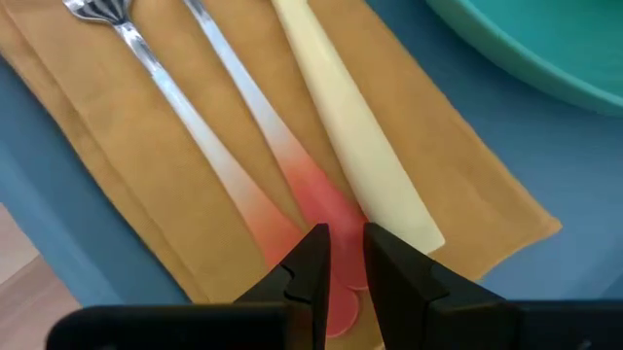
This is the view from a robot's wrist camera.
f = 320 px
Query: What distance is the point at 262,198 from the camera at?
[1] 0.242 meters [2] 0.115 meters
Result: [2] 0.115 meters
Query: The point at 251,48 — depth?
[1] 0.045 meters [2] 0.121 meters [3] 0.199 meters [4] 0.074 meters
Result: [2] 0.121 meters
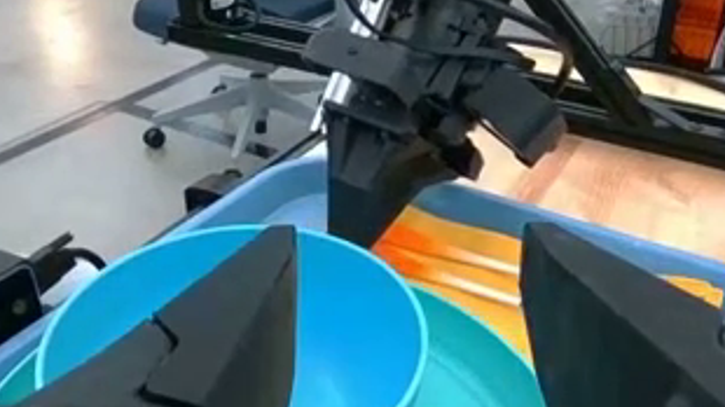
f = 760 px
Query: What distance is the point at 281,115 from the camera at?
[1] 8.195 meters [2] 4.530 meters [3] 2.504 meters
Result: [3] 2.504 meters
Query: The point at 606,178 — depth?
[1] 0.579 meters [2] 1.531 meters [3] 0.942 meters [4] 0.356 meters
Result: [1] 0.579 meters
